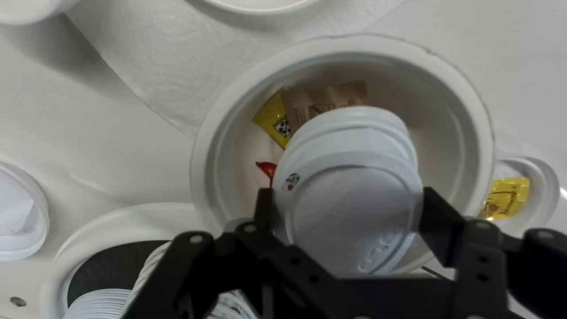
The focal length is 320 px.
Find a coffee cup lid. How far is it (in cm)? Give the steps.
Location: (354, 212)
Edge pixels: (274, 196), (422, 187)
Size in pixels = sqrt((422 - 274)**2 + (196 - 187)**2) = 148 px
Actual size ~ 6.7 cm
Depth = focal length * actual size / size in pixels = 320 * 6.7 / 148 = 14.5 cm
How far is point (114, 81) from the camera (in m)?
0.194
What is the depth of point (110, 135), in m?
0.212
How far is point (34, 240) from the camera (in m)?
0.244
